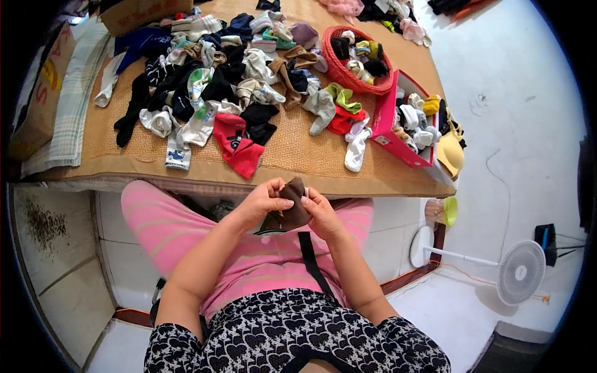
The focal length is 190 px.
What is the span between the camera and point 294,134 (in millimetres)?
506

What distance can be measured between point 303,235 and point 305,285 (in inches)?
6.12

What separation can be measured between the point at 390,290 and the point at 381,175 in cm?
105.1

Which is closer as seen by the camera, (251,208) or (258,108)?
(251,208)

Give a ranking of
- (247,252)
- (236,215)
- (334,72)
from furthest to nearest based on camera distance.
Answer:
(334,72)
(247,252)
(236,215)

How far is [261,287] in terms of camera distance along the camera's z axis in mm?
337

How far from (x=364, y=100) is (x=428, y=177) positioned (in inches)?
17.32

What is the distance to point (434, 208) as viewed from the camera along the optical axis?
1.284 meters

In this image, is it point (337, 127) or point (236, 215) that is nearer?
point (236, 215)

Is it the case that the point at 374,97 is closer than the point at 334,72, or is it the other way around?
the point at 334,72

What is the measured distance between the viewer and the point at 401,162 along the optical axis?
0.651 metres

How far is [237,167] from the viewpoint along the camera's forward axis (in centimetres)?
43.3

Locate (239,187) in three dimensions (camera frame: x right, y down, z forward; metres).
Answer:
(-0.148, 0.009, 0.463)

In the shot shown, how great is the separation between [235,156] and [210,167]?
71 millimetres

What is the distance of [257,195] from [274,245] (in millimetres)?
159

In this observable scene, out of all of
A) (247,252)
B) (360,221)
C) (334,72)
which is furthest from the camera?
(360,221)

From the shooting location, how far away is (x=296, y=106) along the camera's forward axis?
0.511 metres

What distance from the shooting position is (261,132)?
44.8 centimetres

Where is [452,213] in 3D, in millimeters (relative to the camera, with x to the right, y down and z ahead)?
(1258, 242, 1192)

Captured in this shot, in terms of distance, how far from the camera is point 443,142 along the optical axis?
1.903ft

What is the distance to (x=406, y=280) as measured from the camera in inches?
49.07

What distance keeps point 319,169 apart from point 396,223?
3.366 feet

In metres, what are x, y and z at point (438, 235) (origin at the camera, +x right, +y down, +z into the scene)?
(1.258, 0.466, 1.362)
